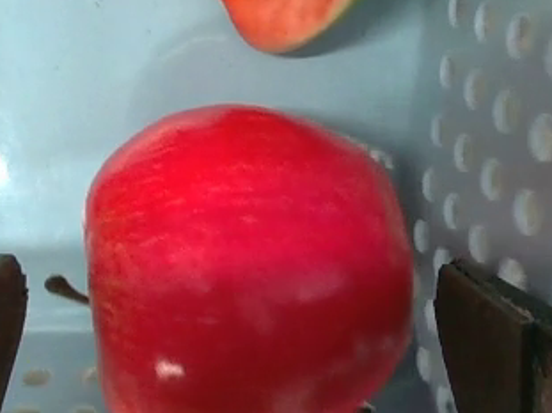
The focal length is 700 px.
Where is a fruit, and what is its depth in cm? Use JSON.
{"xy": [249, 256], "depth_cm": 13.3}
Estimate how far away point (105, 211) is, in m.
0.15
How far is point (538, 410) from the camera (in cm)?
10.1
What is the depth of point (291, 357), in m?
0.14
